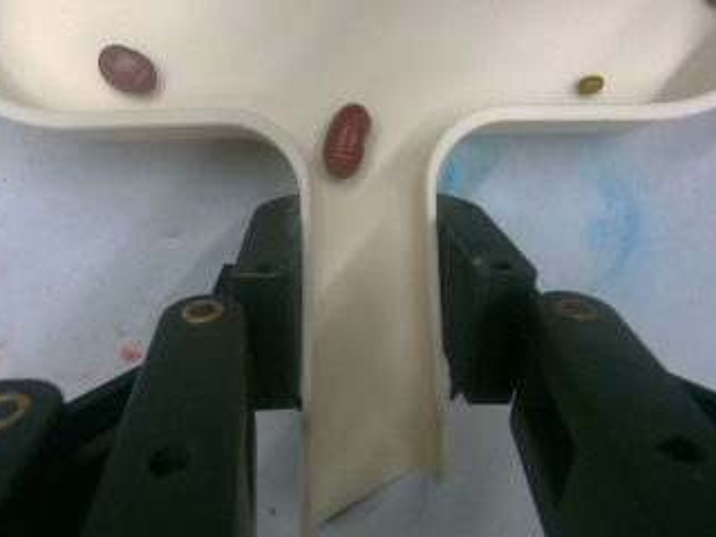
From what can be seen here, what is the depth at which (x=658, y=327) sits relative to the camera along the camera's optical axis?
112 mm

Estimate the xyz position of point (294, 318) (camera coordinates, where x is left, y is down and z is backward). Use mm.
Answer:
(10, 8, -72)

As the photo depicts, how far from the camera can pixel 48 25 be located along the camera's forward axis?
9.7 cm

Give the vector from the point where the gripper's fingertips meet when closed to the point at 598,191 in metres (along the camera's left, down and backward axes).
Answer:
(-0.054, -0.013, -0.004)

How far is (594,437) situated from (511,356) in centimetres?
2.3

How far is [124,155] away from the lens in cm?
10.8

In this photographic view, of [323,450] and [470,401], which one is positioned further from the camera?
[323,450]

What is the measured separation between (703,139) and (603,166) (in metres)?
0.024

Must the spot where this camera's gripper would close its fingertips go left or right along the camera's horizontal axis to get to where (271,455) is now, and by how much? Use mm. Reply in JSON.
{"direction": "left", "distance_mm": 19}

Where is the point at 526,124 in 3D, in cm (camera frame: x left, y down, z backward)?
(-3.2, -2.8, -9.4)

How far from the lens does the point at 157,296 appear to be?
0.108 metres

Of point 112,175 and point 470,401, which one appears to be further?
point 112,175

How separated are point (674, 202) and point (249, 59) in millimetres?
100

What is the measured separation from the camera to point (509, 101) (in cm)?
10.5

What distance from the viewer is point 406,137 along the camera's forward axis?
0.103 m

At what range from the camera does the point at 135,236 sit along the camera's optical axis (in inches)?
4.24

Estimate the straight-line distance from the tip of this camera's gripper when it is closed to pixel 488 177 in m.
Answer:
0.033

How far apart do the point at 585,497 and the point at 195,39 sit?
0.344 ft

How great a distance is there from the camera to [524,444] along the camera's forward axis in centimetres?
6.9

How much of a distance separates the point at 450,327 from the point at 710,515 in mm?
46

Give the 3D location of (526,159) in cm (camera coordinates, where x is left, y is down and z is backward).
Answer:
(-3.8, -2.5, -11.1)

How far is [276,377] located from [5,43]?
0.294ft

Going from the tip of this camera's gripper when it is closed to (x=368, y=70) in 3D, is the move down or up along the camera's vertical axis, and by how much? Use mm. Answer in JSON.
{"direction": "up", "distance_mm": 37}

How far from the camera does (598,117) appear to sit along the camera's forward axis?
91mm

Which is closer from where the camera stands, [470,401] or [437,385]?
[470,401]
